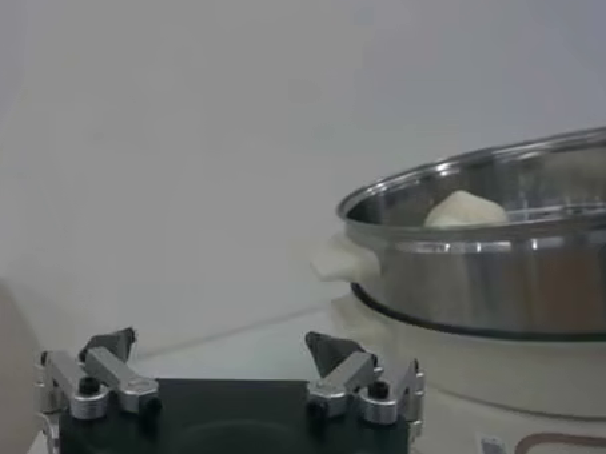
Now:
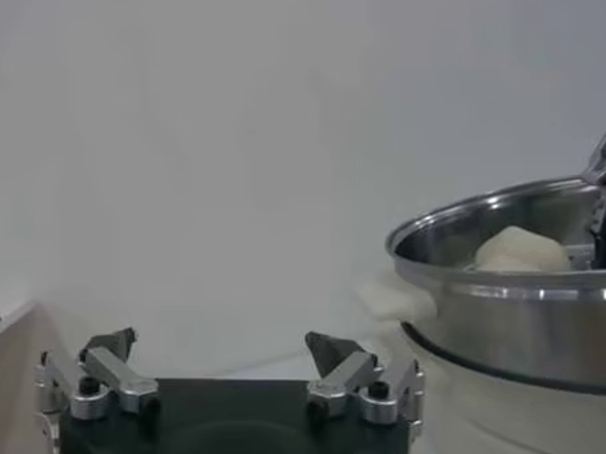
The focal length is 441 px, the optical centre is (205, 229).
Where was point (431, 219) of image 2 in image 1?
[384, 186]
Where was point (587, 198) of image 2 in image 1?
[527, 164]
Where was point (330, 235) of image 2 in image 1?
[291, 207]
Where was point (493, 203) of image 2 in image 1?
[441, 170]
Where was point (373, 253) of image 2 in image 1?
[333, 223]
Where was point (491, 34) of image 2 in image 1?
[448, 5]
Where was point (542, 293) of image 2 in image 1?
[479, 246]
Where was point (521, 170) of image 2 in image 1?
[474, 141]
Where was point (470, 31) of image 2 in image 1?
[428, 2]
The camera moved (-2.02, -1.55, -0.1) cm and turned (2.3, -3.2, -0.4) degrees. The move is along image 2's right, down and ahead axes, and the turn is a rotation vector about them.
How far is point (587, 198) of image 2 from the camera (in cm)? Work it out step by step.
Same point in image 1: (527, 164)
Lens distortion: too large to triangulate
Depth by eye ≈ 42.6 cm
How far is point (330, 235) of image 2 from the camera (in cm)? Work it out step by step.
Same point in image 1: (291, 207)
Lens distortion: small
Corrected for the turn = (291, 207) rotated by (-2.3, 3.2, 0.4) degrees = (317, 225)
Disparity in x = 317 − 330 = -13 px
Pixels from centre = 317 − 205 = 112 px
Depth = (focal length × move right − pixels from centre × move ahead) ÷ disparity = (441 × (-2.02) − 112 × (-0.1)) ÷ (-13) = (-890.82 − (-11.2)) ÷ (-13) = -879.62 ÷ (-13) = 67.7 cm
